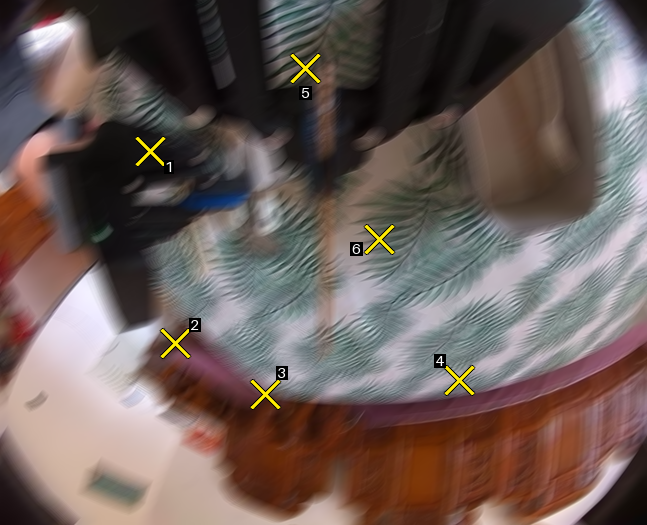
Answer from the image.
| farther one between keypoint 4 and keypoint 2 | keypoint 2 |
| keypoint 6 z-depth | 23.8 centimeters |
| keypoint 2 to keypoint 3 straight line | 51.4 centimeters |
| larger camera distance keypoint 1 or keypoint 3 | keypoint 3 |
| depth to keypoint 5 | 15.8 centimeters |
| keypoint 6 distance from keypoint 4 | 36.1 centimeters |
